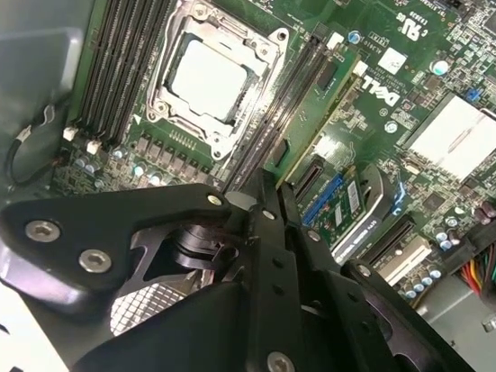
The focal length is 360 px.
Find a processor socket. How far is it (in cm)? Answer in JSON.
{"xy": [217, 67], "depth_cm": 23.3}
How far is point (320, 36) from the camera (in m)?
0.204
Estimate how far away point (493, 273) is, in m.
0.234
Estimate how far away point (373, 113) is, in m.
0.237
